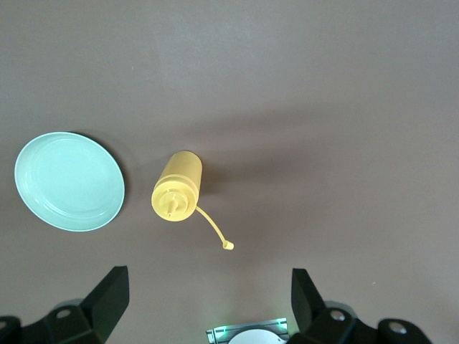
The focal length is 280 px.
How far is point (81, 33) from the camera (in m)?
0.45
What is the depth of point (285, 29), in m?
0.46
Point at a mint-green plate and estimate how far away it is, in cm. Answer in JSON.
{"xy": [69, 179], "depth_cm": 52.9}
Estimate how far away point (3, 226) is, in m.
0.56
